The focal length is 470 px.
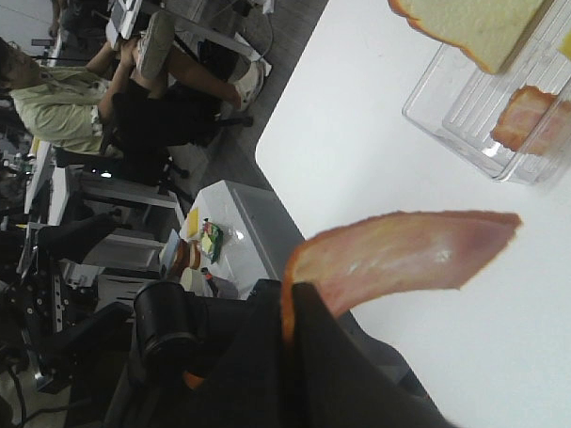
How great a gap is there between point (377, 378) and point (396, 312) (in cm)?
41.6

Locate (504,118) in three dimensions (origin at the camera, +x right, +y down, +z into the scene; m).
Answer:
(0.144, -0.063, 0.310)

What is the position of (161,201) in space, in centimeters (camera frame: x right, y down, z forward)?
(-74.0, -7.3, 278.7)

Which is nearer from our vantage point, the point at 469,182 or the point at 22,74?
the point at 469,182

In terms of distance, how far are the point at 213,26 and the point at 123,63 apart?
106.0 centimetres

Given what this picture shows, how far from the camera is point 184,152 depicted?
282.2 centimetres

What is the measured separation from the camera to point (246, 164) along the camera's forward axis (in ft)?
7.169

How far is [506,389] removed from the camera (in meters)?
0.376

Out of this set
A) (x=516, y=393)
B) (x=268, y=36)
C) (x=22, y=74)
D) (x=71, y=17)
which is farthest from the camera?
(x=71, y=17)

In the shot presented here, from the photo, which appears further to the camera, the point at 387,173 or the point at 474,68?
the point at 387,173

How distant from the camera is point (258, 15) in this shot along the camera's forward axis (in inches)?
93.82

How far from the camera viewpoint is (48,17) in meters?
4.149

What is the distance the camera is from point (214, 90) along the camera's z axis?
2.185 meters

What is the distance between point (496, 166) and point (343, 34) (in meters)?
0.334

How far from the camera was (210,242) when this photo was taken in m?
1.290

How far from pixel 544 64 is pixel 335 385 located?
0.412 meters

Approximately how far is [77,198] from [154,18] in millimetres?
1066

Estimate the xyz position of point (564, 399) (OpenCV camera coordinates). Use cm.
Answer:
(19.7, 13.0, 34.1)

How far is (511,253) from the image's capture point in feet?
1.284

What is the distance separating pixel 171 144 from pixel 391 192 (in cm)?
178.7

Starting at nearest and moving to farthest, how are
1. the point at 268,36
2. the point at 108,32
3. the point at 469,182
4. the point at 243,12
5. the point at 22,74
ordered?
the point at 469,182 → the point at 22,74 → the point at 108,32 → the point at 268,36 → the point at 243,12

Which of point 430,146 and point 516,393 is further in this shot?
point 430,146

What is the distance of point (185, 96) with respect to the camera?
2.226 metres
